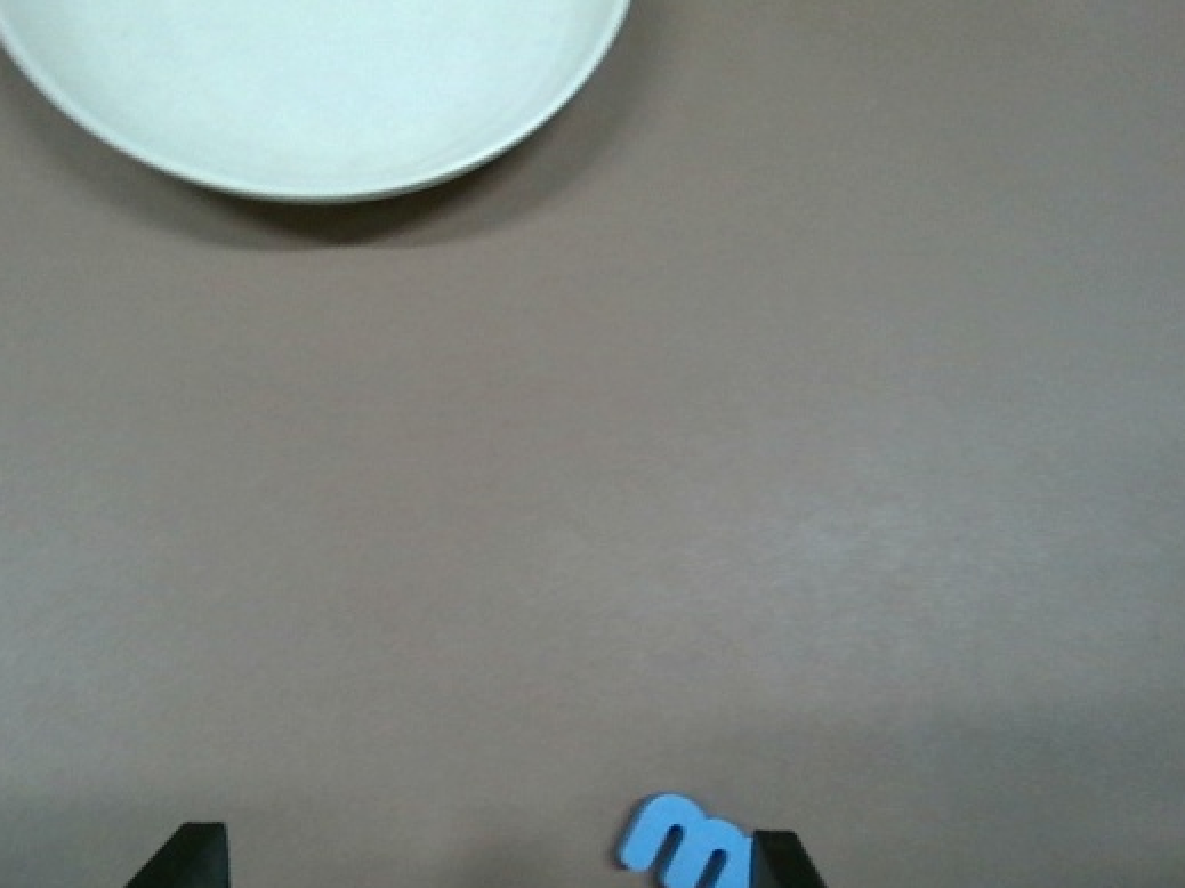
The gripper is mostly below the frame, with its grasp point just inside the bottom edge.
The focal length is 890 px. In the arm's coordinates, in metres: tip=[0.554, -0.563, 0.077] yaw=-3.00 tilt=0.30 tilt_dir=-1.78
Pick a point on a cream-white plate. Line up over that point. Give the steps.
Cream-white plate: at (261, 90)
Spot straight below the gripper: (480, 820)
Offset right in the picture ≈ -0.067 m
Offset up in the picture ≈ 0.221 m
Picture right, in the arm's axes = (cos(yaw), sin(yaw)) = (cos(-3.00), sin(-3.00)) = (-0.990, -0.141)
Picture up, in the arm's axes = (-sin(yaw), cos(yaw)) = (0.141, -0.990)
Move = offset right × picture right + offset up × picture up = -0.067 × (-0.990, -0.141) + 0.221 × (0.141, -0.990) = (0.097, -0.209) m
Goal = tip + move = (0.554, -0.563) + (0.097, -0.209) = (0.651, -0.772) m
Distance to move = √(0.097² + (-0.209)²) = 0.230 m
Lined up before the move (within 0.02 m)? 0.230 ≥ 0.02, so no
